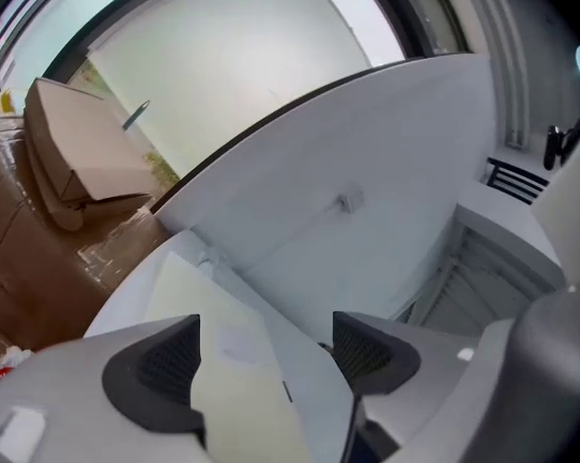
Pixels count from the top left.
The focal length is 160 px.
[request] between the spot at pixel (153, 179) and the spot at pixel (200, 226) which is further from camera
[reply] Probably the spot at pixel (200, 226).
[request] I'd like the distance from the camera to the spot at pixel (326, 169).
[reply] Roughly 20.3 inches.
[request] What's the z-distance of the spot at pixel (387, 134) from the camera?
[reply] 21.3 inches.
[request] How far away from the viewer does the spot at pixel (377, 163) sit?
[reply] It's roughly 23.0 inches from the lens.
[request] farther from camera: the spot at pixel (400, 183) than the spot at pixel (292, 196)? Write 1 for yes and 0 for no.
[reply] 1
